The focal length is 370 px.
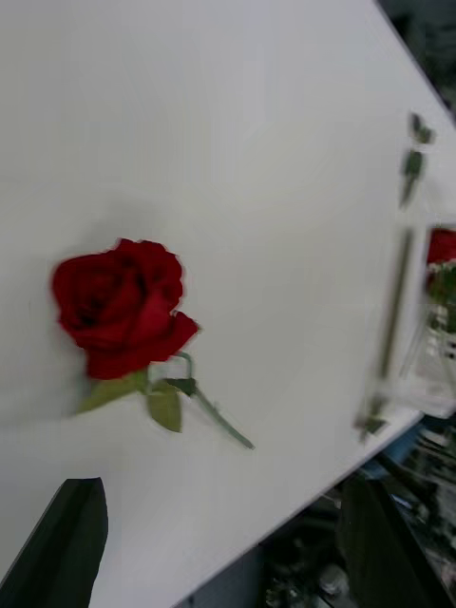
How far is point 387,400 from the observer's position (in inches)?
31.21

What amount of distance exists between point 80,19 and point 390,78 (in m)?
0.49

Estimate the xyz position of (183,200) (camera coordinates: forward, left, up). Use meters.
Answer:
(0.310, 0.035, 0.086)

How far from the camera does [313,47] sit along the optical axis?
402mm

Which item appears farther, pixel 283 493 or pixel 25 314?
pixel 283 493

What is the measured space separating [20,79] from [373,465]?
5.459 ft

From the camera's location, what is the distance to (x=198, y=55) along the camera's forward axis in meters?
0.29

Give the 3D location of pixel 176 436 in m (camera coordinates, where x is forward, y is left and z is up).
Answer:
(0.352, 0.047, -0.126)

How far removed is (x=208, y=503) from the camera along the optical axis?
16.06 inches

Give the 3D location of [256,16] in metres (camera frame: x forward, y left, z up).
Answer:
(0.334, -0.028, 0.261)

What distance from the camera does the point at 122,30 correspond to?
248 mm

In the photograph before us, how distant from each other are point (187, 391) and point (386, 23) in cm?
56.2

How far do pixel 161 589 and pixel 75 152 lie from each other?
1.361 feet

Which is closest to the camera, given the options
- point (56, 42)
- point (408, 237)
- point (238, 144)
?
point (56, 42)

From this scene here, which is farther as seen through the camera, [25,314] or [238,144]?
[238,144]

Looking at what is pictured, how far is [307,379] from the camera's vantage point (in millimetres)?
522

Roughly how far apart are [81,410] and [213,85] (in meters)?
0.28

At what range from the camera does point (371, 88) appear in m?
0.51

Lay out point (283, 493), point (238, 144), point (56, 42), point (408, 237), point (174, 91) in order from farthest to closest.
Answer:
point (408, 237) → point (283, 493) → point (238, 144) → point (174, 91) → point (56, 42)

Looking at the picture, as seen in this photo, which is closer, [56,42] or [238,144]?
[56,42]

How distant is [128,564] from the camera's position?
13.27 inches

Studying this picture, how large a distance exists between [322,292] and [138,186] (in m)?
0.31

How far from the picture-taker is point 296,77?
39.0 centimetres
